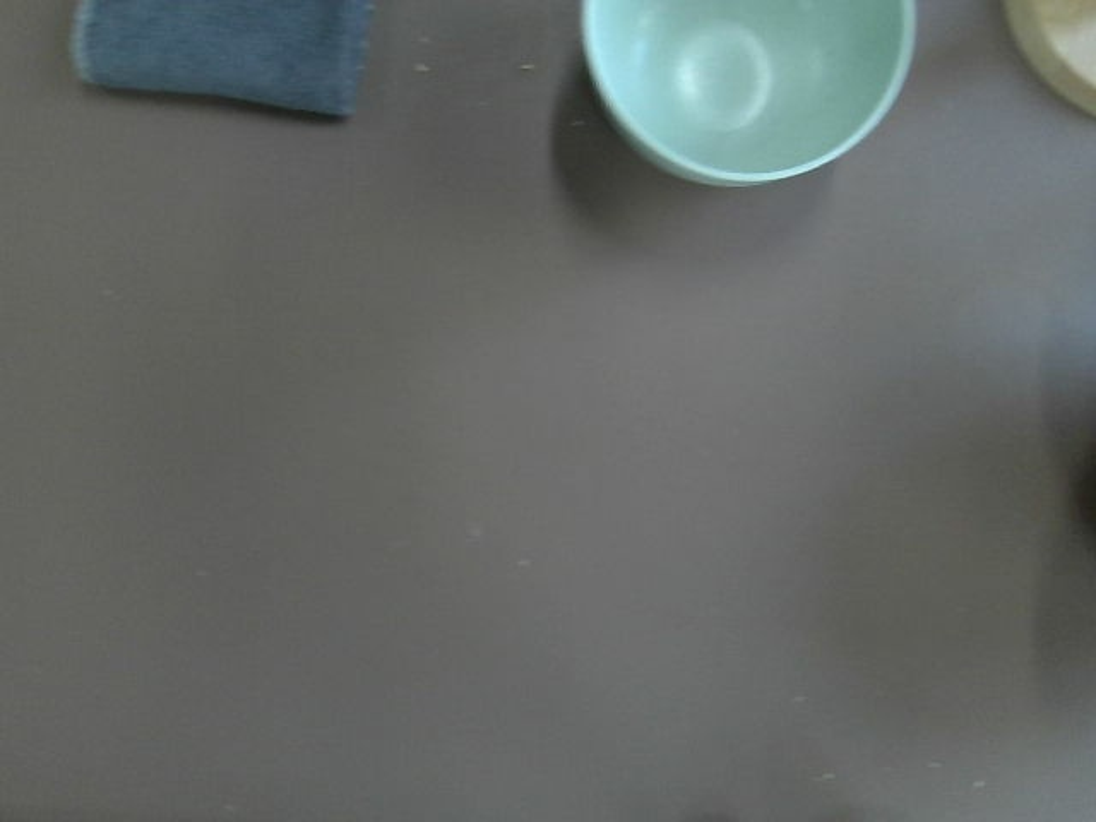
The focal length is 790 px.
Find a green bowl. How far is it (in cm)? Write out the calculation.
Position in the image: (737, 93)
Endpoints: (600, 92), (898, 92)
Apparent span = 898 - 600 = 298 px
Actual span ≈ 13.0 cm
Depth = focal length · actual span / apparent span = 790 · 13.0 / 298 = 34.5 cm
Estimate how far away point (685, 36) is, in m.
0.365
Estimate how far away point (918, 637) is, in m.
0.369
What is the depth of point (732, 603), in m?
0.366
